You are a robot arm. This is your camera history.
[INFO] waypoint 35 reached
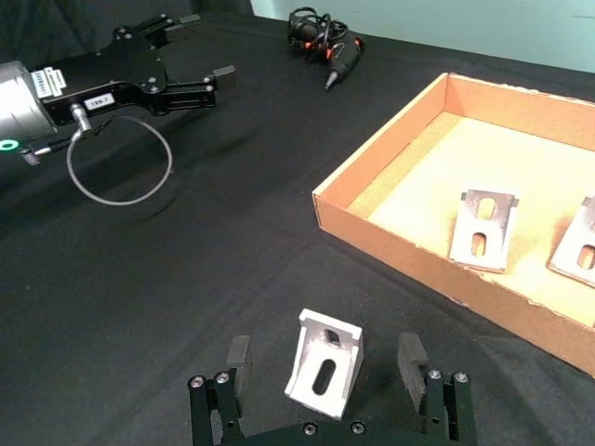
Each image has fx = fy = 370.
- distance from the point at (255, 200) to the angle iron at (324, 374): 17cm
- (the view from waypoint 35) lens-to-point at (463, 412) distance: 12cm
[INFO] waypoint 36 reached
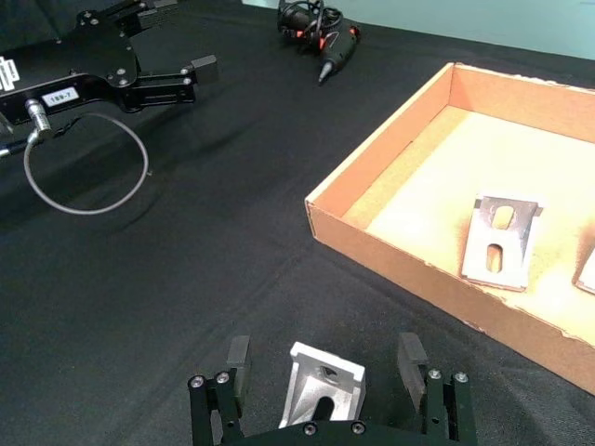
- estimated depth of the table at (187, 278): 26cm
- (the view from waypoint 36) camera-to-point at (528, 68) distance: 36cm
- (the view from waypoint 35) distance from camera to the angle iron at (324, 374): 22cm
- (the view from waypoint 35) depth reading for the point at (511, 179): 30cm
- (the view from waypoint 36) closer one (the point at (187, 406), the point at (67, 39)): The point at (187, 406)
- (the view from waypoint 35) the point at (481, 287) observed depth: 21cm
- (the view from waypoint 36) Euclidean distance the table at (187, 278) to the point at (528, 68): 38cm
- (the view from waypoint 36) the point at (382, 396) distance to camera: 19cm
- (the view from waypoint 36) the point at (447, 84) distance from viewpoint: 33cm
